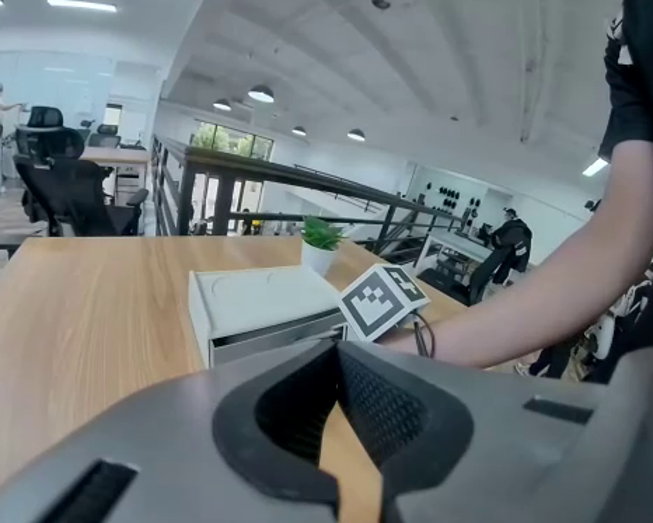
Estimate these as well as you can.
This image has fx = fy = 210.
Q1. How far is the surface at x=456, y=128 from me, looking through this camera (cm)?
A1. 408.4 centimeters.

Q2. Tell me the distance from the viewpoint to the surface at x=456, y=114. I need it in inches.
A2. 145.0 inches.

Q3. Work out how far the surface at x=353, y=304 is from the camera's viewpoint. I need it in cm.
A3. 23.4 centimeters.

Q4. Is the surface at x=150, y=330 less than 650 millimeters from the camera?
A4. Yes.

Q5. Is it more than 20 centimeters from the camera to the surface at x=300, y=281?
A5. Yes.

